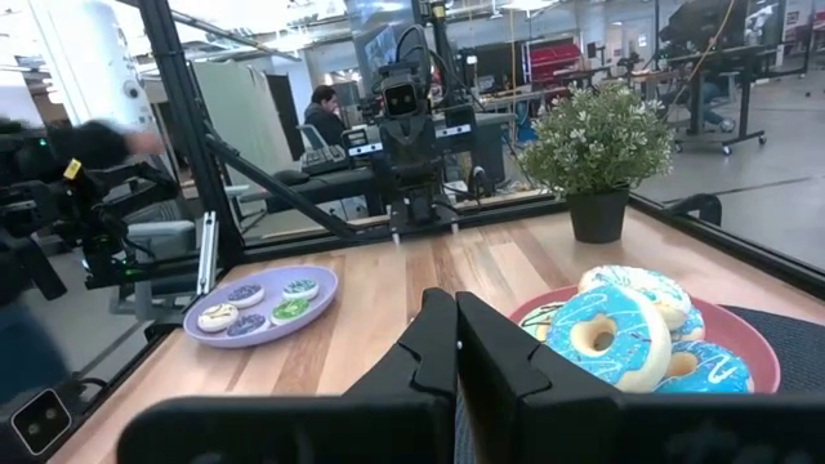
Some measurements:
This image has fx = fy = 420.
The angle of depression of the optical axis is 20 degrees.
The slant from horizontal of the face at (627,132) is 67 degrees.
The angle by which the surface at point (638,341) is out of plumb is 57 degrees.
